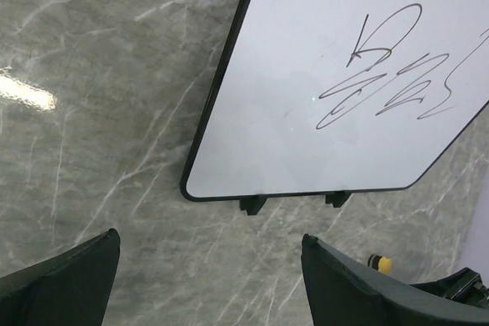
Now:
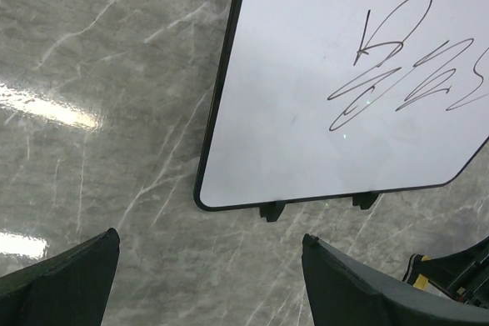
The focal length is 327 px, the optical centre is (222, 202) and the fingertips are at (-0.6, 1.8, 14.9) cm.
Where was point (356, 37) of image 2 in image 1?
[352, 40]
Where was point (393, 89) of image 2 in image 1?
[376, 94]
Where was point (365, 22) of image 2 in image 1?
[362, 26]
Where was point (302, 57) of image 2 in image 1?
[302, 54]
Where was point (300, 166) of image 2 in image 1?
[285, 161]
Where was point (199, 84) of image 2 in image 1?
[189, 71]
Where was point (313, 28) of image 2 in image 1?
[315, 25]
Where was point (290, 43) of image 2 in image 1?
[292, 38]
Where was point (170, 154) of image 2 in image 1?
[155, 140]
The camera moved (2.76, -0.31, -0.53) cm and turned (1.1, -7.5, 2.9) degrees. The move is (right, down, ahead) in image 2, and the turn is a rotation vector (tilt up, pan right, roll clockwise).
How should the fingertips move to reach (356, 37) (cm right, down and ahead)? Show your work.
In image 1: (352, 40)
Lens distortion: small
Without the rotation = (352, 40) rotated by (-1.1, 7.5, -2.9) degrees = (394, 30)
Shift in x = 394 - 356 = 38 px
Pixels from centre = 394 - 222 = 172 px
Depth = (focal length · move right - pixels from centre · move ahead) / shift = (327 · 2.76 - 172 · (-0.53)) / 38 = (902.52 - (-91.16)) / 38 = 993.68 / 38 = 26.1 cm
Right of the camera ≈ 10.9 cm
Down from the camera ≈ -13.2 cm
Offset = (right, down, depth) - fingertips = (10.9, -13.2, 26.1) - (-0.6, 1.8, 14.9) = (11.5, -15.0, 11.2) cm
If I closed now, would that point be between the fingertips? no
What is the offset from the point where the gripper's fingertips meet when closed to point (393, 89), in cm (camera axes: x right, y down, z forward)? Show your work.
In image 1: (376, 94)
Lens distortion: small
Without the rotation = (376, 94) rotated by (-1.1, 7.5, -2.9) degrees = (425, 84)
Shift in x = 425 - 393 = 32 px
Pixels from centre = 425 - 222 = 203 px
Depth = (focal length · move right - pixels from centre · move ahead) / shift = (327 · 2.76 - 203 · (-0.53)) / 32 = (902.52 - (-107.59)) / 32 = 1010.11 / 32 = 31.6 cm
Right of the camera ≈ 16.8 cm
Down from the camera ≈ -11.0 cm
Offset = (right, down, depth) - fingertips = (16.8, -11.0, 31.6) - (-0.6, 1.8, 14.9) = (17.4, -12.8, 16.7) cm
If I closed now, would that point be between the fingertips? no
